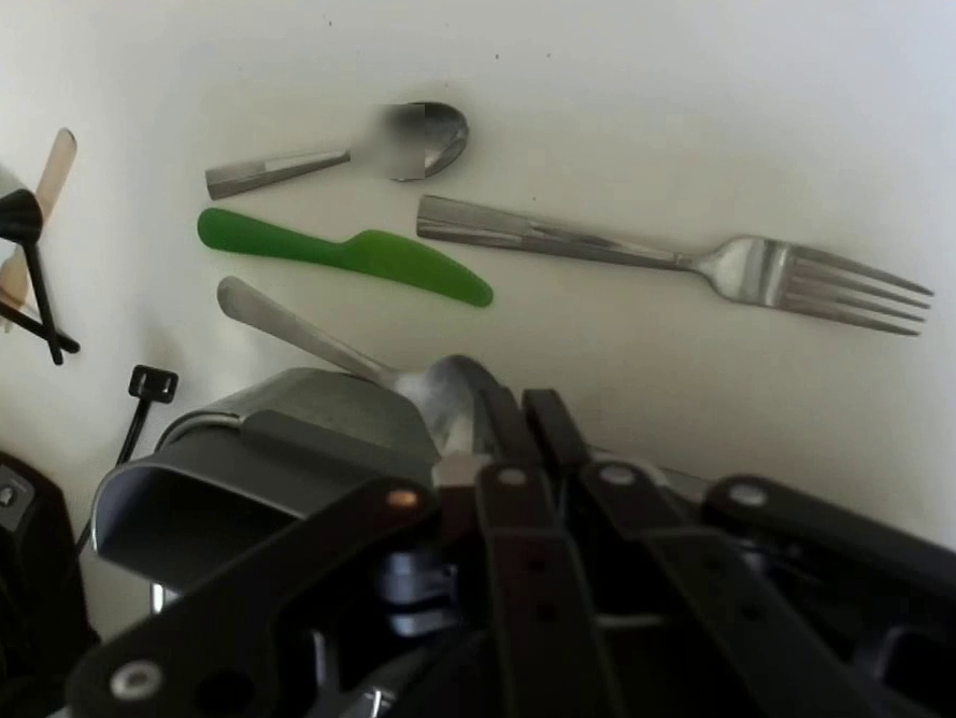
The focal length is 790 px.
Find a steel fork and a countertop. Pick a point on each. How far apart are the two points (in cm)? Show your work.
Steel fork: pixel (567, 245), depth ≈ 33.9 cm
Countertop: pixel (652, 100), depth ≈ 31.2 cm
Gap across the image ≈ 6.0 cm
Depth gap = 33.9 - 31.2 = 2.7 cm
Straight-line distance = sqrt(gap across the image^2 + depth gap^2) = sqrt(6.0^2 + 2.7^2) = 6.6 cm
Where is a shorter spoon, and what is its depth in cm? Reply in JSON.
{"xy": [275, 170], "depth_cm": 40.5}
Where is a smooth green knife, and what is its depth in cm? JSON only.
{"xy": [345, 255], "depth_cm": 39.8}
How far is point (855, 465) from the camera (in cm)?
30.8
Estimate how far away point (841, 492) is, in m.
0.313
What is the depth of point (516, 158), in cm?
34.4
